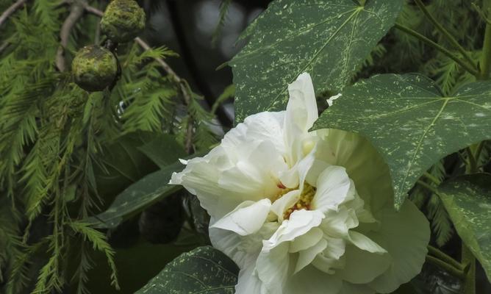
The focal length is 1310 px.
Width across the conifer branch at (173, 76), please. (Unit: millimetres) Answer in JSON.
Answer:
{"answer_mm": 4}
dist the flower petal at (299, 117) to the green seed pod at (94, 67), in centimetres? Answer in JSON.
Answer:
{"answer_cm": 14.6}
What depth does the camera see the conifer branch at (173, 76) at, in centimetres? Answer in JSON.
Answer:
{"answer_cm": 78.2}
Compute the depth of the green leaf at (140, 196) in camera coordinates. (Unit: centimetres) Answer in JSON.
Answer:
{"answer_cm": 67.8}
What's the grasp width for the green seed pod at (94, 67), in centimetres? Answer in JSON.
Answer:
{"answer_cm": 2.4}
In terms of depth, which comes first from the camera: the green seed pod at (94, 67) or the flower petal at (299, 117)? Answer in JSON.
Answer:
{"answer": "flower petal"}
